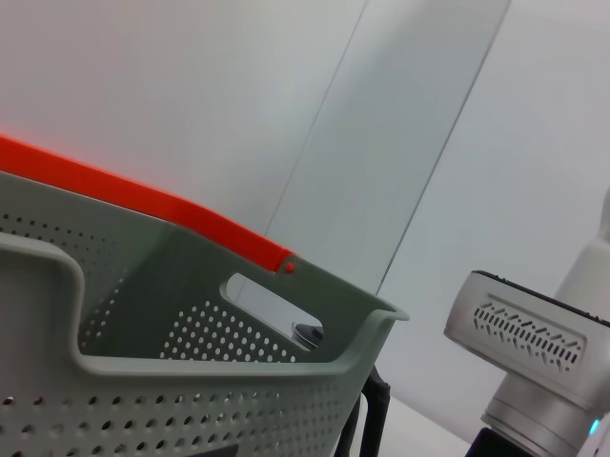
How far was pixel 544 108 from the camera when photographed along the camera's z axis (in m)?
0.879

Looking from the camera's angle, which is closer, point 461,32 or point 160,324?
point 160,324

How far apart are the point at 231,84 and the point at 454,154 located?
1.671ft

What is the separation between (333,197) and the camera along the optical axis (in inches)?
29.68

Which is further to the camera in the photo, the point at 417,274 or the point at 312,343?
the point at 417,274

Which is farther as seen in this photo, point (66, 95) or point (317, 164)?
point (317, 164)

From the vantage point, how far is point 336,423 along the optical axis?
37.4cm

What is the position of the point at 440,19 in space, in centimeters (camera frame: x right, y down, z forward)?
(19.0, -28.5, 78.3)

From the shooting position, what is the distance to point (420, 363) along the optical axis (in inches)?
37.03

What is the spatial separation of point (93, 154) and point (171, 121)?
7.6 centimetres

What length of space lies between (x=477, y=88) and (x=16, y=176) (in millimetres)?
735

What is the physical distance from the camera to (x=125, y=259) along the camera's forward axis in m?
0.498

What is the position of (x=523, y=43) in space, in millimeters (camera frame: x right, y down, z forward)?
(346, -291, 903)

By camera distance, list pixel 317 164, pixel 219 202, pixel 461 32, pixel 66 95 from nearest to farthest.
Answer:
pixel 66 95
pixel 219 202
pixel 317 164
pixel 461 32

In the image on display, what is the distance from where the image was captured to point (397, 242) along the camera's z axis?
96.8cm

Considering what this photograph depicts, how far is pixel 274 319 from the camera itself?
0.751 m

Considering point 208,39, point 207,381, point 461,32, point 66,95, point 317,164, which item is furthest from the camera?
point 461,32

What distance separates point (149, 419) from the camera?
9.07 inches

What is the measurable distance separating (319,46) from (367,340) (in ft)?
1.240

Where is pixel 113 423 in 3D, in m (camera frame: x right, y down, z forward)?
(-0.069, 0.071, 0.217)

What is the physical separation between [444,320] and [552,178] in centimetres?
26.9

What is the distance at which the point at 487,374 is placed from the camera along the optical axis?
0.888 m

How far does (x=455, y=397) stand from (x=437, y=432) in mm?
79
